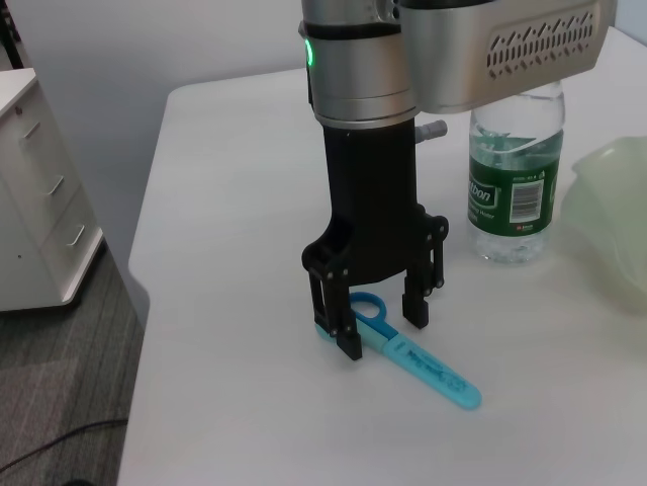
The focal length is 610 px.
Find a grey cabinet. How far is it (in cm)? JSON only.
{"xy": [40, 203], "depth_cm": 155.8}
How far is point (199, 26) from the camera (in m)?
0.779
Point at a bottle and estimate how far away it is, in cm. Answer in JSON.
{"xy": [515, 177], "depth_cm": 40.6}
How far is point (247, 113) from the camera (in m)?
0.720
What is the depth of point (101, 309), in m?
1.642
